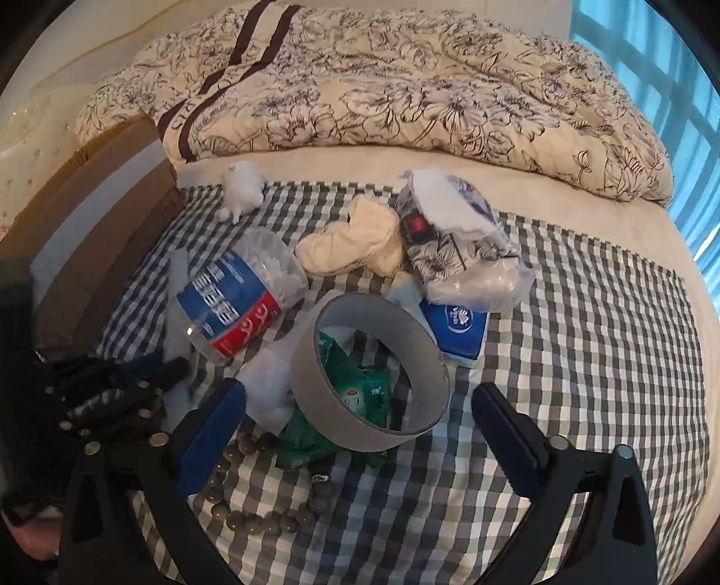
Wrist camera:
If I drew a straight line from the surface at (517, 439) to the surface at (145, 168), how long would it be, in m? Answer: 0.382 meters
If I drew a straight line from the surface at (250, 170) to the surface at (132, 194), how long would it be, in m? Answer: 0.143 meters
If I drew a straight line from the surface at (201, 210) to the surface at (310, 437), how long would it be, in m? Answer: 0.300 meters
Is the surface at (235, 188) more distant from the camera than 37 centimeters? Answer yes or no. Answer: no
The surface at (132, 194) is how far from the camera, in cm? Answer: 21.0 centimeters
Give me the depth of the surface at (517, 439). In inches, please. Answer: 2.7 inches
